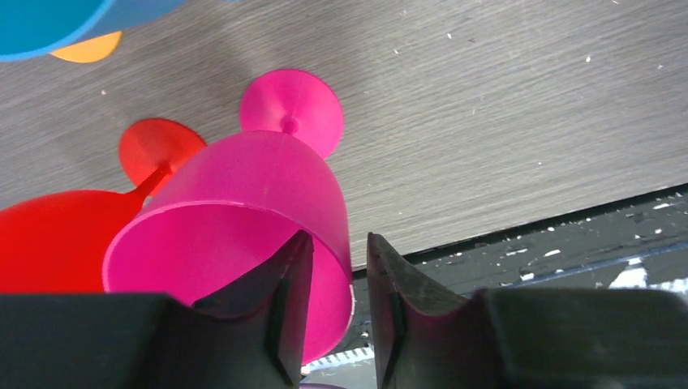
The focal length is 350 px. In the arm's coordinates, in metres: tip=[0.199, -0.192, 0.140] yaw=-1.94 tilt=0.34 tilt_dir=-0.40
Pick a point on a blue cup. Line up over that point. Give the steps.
Blue cup: pixel (44, 24)
Spot straight below the gripper: (336, 134)
Gap right in the image ≈ -0.065 m
Gap up in the image ≈ 0.085 m
Image right, in the arm's axes = (cos(yaw), sin(yaw)) = (cos(-1.94), sin(-1.94)) = (-0.361, -0.933)
Image up, in the arm's axes = (-sin(yaw), cos(yaw)) = (0.933, -0.361)
Move = gap right × image right + gap up × image up = -0.065 × (-0.361, -0.933) + 0.085 × (0.933, -0.361) = (0.103, 0.030) m
Target = tip + move = (0.199, -0.192) + (0.103, 0.030) = (0.302, -0.162) m
Distance to move = √(0.103² + 0.030²) = 0.107 m
Lined up before the move (within 0.02 m)? 0.107 ≥ 0.02, so no
